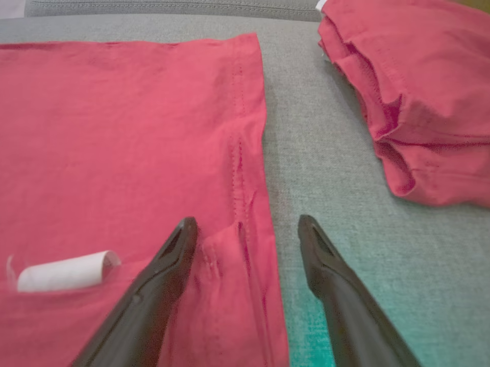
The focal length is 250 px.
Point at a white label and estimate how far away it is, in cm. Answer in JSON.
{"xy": [64, 269], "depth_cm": 8.2}
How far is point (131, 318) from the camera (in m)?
0.064
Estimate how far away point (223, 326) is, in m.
0.081
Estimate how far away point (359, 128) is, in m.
0.149
